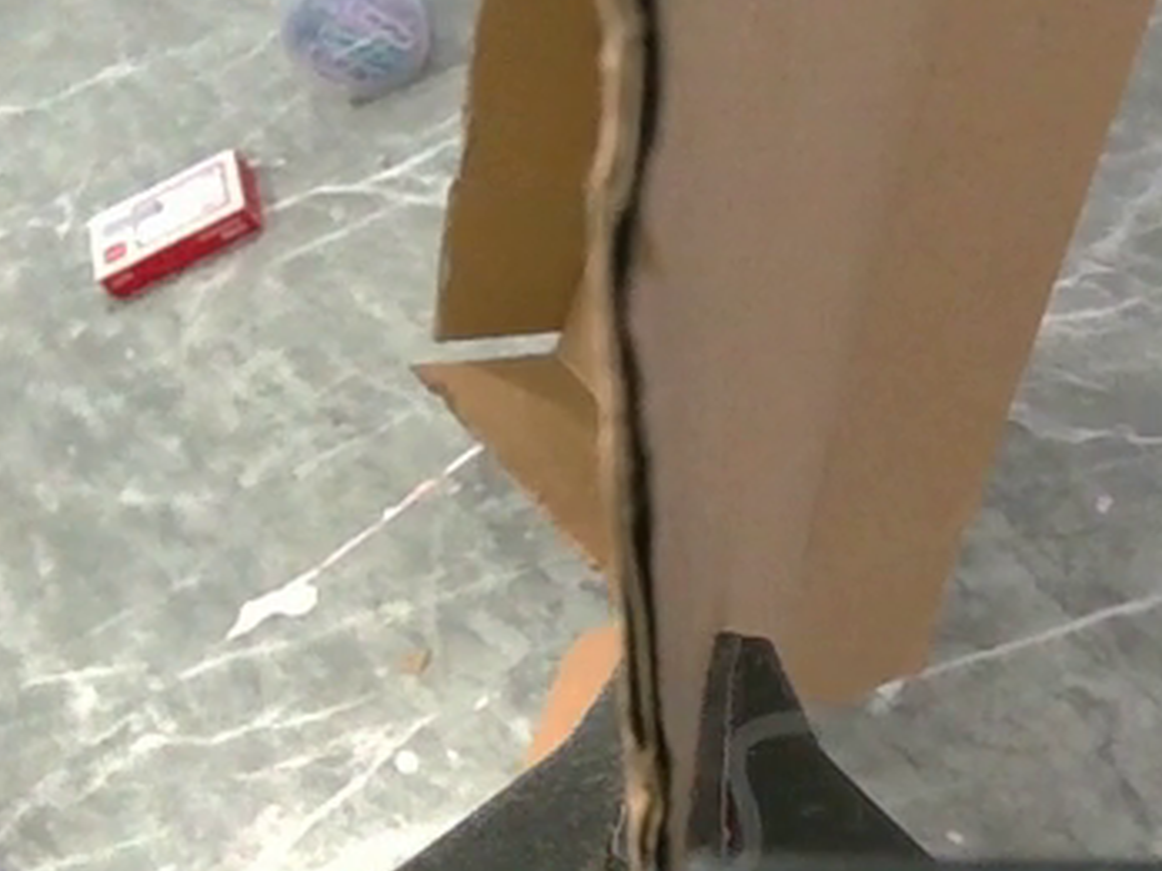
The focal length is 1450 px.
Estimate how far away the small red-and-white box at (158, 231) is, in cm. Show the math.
Actual size: about 7.7 cm
Endpoints: (90, 266), (255, 184)
Size in pixels = sqrt((255 - 90)^2 + (266 - 184)^2) = 184 px
Distance = focal length * actual size / size in pixels = 1450 * 7.7 / 184 = 60.7 cm
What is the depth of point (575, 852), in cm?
8.7
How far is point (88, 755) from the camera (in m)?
0.483
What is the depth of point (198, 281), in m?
0.583
